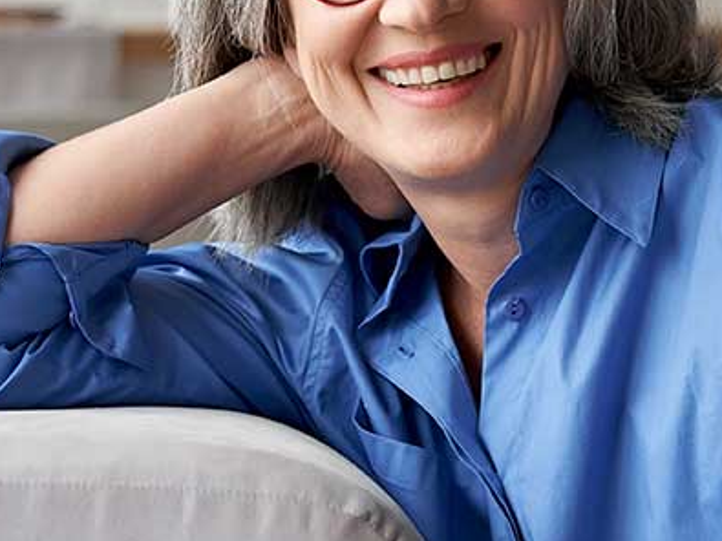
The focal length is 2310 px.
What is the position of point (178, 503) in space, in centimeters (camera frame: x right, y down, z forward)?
(-8, 10, 99)

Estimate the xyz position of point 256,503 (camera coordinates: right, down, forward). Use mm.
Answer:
(-43, 98, 987)

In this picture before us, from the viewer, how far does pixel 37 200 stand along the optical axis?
1361 mm

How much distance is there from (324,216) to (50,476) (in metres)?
0.48

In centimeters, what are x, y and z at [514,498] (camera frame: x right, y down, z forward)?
(8, 12, 127)

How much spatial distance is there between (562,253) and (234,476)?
334 millimetres

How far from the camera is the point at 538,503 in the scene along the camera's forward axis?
1244 mm

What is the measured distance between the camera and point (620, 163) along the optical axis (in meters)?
1.24

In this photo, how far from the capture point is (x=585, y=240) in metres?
1.27

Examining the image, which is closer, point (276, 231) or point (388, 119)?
point (388, 119)

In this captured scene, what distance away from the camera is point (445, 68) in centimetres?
123

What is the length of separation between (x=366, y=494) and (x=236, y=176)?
400 millimetres

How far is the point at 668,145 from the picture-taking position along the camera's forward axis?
1247 millimetres

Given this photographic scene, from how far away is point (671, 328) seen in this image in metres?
1.20

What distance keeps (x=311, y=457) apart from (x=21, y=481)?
12 centimetres

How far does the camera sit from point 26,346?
1.33 metres

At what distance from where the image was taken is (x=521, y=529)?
127cm

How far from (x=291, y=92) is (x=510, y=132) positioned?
162mm

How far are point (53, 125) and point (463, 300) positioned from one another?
8.91 feet
